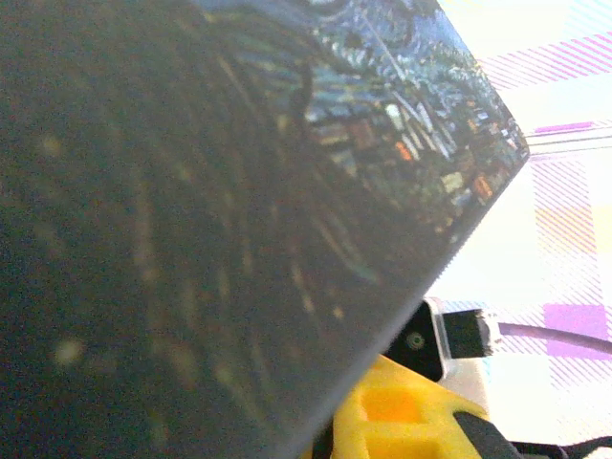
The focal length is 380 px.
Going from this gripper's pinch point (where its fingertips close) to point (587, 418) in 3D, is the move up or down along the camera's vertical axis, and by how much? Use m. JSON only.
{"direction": "down", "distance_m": 0.259}

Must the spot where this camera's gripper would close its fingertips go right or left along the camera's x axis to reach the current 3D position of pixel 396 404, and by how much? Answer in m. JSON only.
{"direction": "right", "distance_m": 0.017}

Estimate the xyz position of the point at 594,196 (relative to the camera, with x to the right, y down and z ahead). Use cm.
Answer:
(52.8, -6.1, 66.7)

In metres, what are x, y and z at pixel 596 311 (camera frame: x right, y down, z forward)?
(0.492, 0.134, 0.618)

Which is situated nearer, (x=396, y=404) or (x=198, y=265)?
(x=198, y=265)

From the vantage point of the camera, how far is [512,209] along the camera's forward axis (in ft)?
2.353

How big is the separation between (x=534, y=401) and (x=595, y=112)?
489 millimetres

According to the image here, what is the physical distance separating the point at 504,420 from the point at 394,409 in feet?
2.307

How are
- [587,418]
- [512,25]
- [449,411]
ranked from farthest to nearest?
[587,418], [512,25], [449,411]

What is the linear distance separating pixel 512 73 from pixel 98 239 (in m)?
0.654

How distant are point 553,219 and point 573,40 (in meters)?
0.321

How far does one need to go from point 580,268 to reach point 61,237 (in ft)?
2.621

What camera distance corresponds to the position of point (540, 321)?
64.6cm

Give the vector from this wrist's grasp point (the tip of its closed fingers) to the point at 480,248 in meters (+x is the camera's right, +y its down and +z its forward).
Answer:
(0.347, -0.002, 0.629)

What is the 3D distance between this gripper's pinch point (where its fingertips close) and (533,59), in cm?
60.3

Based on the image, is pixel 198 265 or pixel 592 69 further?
pixel 592 69

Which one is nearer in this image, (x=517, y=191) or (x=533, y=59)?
(x=533, y=59)

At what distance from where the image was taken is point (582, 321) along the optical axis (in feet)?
2.040

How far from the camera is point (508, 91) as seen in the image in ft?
1.915

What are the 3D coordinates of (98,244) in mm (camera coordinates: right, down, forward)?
(-17, 1, 31)

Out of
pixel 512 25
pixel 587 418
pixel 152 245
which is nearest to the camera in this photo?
pixel 152 245

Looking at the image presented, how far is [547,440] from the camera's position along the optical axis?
1.952 feet

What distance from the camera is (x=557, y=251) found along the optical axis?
0.666 m

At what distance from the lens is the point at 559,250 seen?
2.183ft

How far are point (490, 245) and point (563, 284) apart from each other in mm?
134

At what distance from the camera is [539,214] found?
0.696 m

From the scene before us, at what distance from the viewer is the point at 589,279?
635mm
